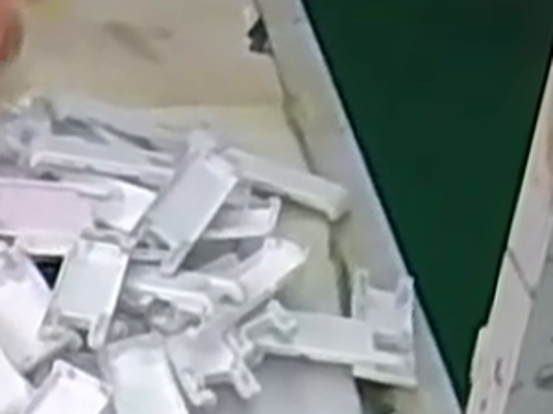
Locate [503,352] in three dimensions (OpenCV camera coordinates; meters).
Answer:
(0.107, 0.069, 0.671)

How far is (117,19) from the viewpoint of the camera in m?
1.179

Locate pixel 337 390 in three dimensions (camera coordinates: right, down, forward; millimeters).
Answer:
(36, 110, 838)

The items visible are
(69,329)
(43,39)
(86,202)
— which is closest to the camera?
(69,329)

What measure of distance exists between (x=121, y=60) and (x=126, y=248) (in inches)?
12.37

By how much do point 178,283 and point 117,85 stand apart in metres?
0.301

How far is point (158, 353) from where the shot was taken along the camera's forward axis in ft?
2.674

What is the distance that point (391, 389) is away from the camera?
33.25 inches

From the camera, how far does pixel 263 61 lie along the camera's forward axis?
1.170 meters

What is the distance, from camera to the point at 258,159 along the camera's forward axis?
1.003 m

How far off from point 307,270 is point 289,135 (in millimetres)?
207

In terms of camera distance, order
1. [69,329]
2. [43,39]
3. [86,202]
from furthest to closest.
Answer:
[43,39], [86,202], [69,329]

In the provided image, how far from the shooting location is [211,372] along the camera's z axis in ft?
2.642

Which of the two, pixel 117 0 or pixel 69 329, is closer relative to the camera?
pixel 69 329

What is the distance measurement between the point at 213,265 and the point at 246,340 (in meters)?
0.071

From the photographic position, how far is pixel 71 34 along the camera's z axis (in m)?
1.154

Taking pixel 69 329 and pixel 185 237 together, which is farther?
pixel 185 237

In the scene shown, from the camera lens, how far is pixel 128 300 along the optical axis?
33.38 inches

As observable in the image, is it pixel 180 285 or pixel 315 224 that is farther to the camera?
pixel 315 224

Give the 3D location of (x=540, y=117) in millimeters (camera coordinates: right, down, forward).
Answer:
(114, -39, 618)

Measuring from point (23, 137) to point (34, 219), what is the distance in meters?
0.078

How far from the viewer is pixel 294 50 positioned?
3.887 ft

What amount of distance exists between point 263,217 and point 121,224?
0.098 metres
